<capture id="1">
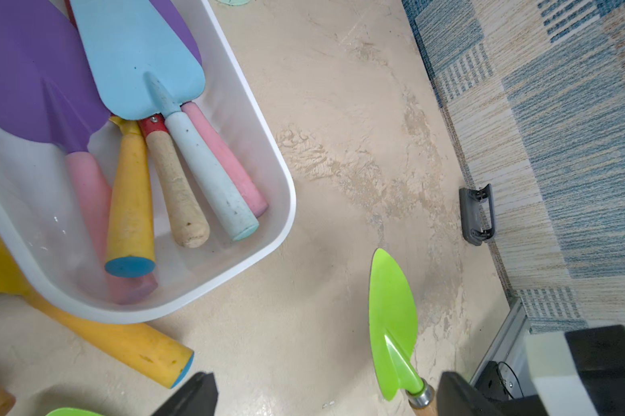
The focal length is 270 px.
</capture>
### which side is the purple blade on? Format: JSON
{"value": "left"}

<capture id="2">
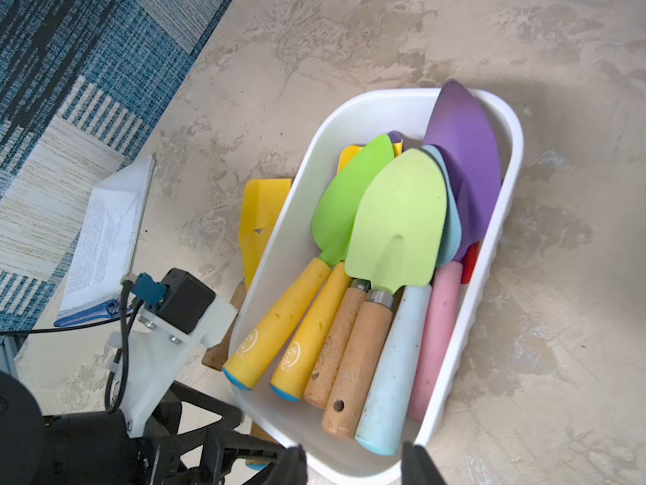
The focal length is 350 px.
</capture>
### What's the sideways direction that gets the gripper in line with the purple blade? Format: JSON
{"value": "right"}

